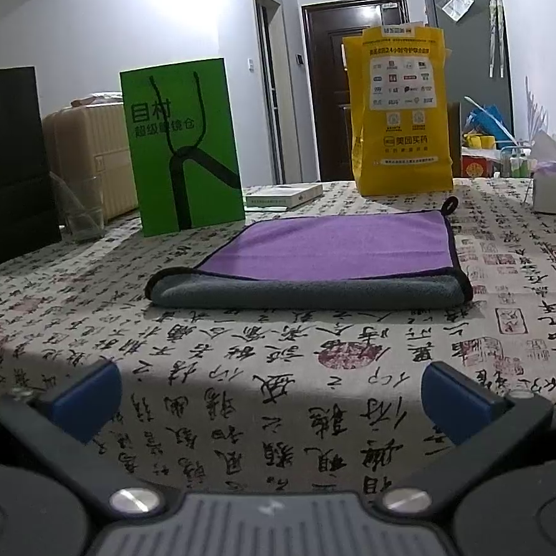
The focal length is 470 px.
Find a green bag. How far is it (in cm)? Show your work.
Location: (179, 125)
Edge pixels: (131, 154), (234, 139)
Span in the image = √((234 - 131)² + (154 - 139)²) = 104 px
True span ≈ 16.7 cm
Depth = focal length × true span / span in the image = 470 × 16.7 / 104 = 75.5 cm
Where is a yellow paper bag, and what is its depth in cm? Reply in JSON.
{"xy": [394, 63], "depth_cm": 73.2}
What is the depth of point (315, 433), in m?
0.277
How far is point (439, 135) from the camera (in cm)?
78.6
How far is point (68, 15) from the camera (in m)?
3.230
